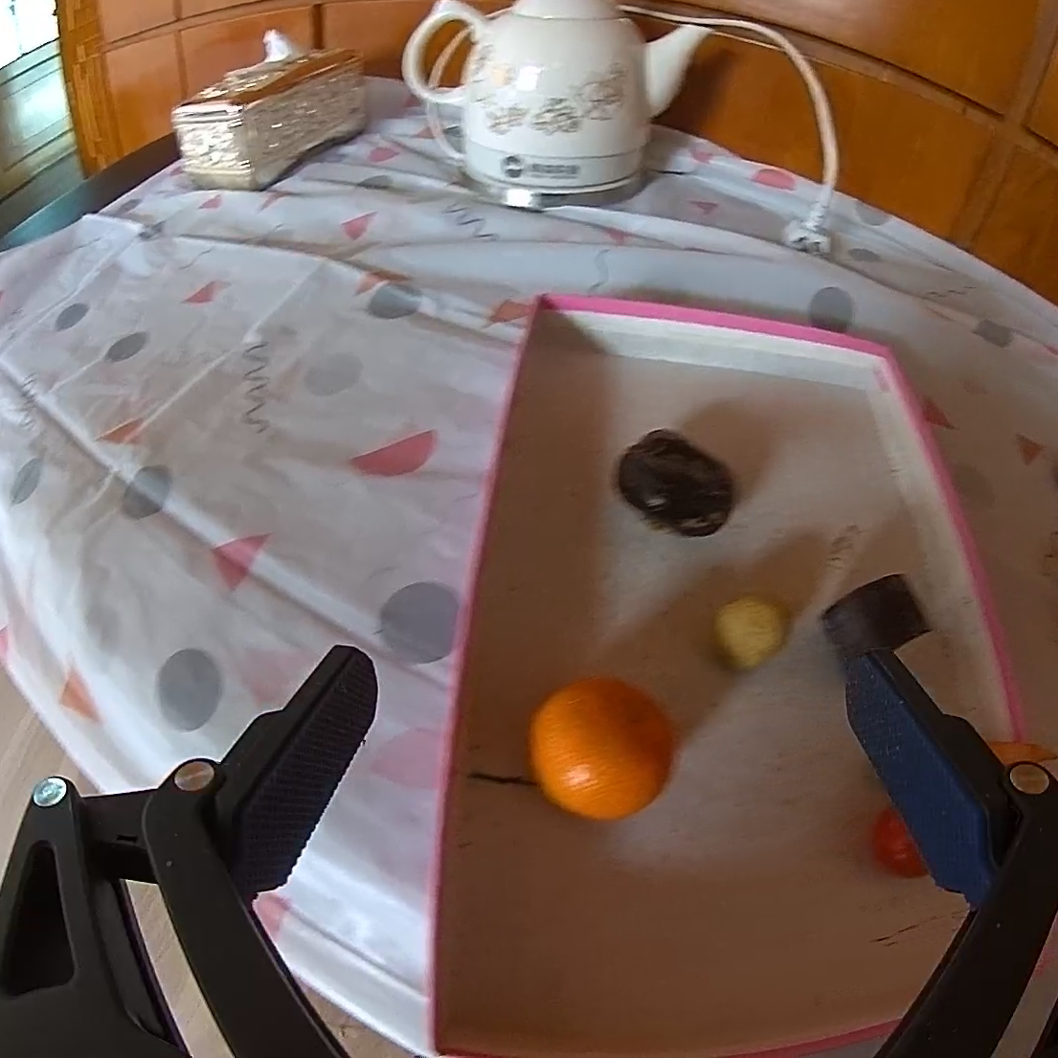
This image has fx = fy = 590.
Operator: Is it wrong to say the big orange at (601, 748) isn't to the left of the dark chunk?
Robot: yes
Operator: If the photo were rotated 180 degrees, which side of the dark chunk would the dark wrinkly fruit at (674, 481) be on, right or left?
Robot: right
